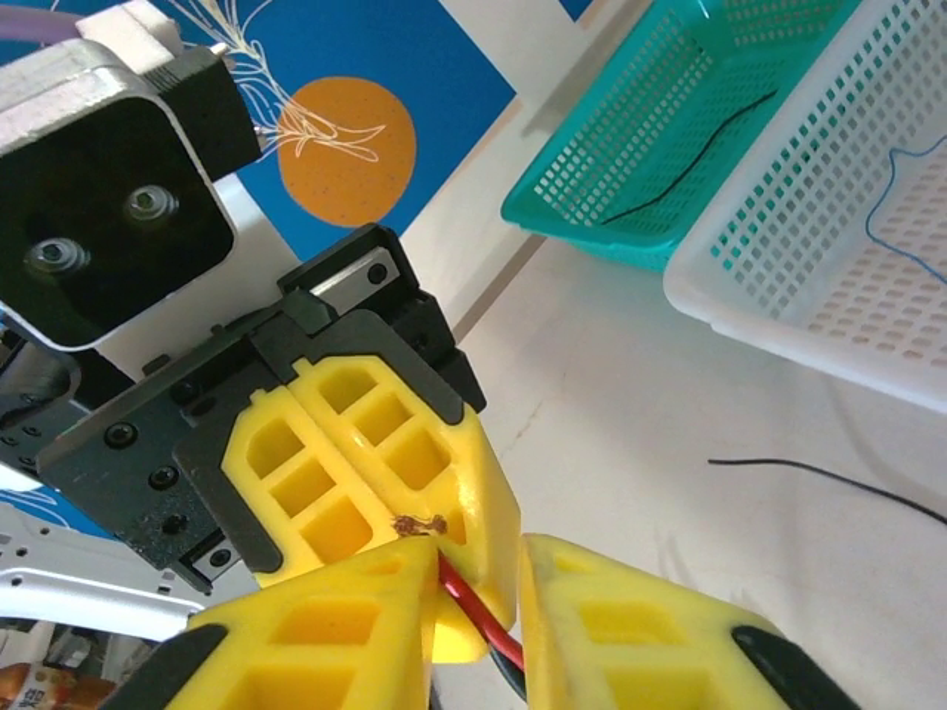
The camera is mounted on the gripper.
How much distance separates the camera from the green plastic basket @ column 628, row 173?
The camera sees the green plastic basket @ column 628, row 173 at a depth of 65 centimeters.
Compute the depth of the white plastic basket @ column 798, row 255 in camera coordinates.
The camera is separated from the white plastic basket @ column 798, row 255 by 41 centimeters.
